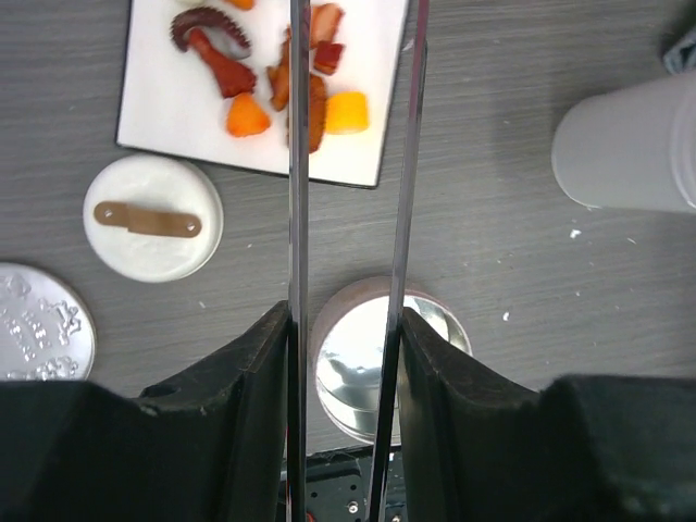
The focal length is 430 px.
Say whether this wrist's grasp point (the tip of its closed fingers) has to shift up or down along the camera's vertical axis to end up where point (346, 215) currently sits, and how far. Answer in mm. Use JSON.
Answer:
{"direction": "up", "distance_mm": 60}

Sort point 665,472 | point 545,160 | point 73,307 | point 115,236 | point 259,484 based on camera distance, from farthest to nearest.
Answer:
1. point 545,160
2. point 73,307
3. point 115,236
4. point 259,484
5. point 665,472

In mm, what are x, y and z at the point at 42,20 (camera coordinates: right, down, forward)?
(-240, -190, 332)

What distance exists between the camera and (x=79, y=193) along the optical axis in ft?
1.168

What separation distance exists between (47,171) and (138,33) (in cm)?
13.6

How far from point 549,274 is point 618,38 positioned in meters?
0.228

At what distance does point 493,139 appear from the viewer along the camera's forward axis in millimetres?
394

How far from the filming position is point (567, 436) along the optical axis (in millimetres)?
39

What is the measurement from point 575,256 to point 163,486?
1.485 ft

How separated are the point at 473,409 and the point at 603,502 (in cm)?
2.2

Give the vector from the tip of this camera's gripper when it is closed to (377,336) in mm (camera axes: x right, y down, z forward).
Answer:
(30, 54, 260)

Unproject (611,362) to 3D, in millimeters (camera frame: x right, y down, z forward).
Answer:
(282, 107, 454)

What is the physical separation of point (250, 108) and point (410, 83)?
13.9 cm

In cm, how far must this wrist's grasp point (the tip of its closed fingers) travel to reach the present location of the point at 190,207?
24.2

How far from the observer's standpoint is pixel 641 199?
32.8 cm

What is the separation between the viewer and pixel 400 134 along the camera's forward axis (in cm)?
38.3

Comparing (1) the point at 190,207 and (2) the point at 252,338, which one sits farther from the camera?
(1) the point at 190,207

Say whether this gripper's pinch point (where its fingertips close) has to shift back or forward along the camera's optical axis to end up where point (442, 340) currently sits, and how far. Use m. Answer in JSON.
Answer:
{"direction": "back", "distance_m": 0.041}

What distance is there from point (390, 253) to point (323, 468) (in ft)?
0.747

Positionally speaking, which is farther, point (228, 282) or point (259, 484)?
point (228, 282)

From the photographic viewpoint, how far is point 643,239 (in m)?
0.433

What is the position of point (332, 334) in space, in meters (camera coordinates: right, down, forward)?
(-0.013, 0.057, 0.340)

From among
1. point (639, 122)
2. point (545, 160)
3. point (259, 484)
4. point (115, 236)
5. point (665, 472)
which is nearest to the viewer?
point (665, 472)

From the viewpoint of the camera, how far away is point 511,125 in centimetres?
39.4

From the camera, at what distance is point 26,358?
0.372 m

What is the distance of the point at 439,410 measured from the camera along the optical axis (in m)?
0.075

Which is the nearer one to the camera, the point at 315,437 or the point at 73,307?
the point at 73,307
